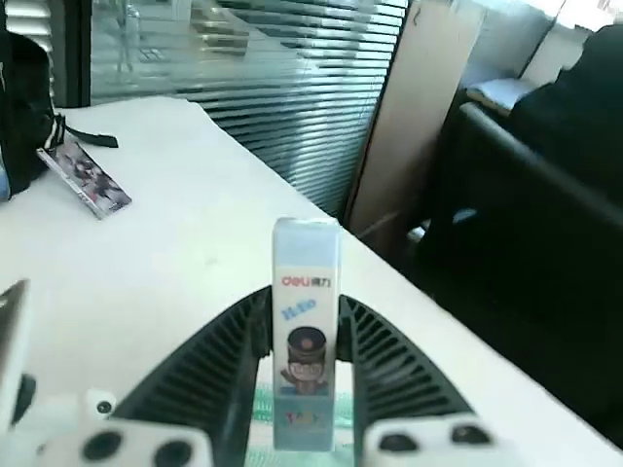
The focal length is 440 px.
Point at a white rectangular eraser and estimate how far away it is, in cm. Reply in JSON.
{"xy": [307, 263], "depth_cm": 12.1}
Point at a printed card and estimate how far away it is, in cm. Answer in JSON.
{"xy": [86, 180], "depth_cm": 51.0}
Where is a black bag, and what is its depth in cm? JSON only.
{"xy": [23, 108], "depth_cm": 44.2}
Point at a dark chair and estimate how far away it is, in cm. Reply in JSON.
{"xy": [545, 242], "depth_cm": 65.6}
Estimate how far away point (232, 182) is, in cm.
63.3
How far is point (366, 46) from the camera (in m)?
1.14
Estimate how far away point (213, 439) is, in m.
0.08
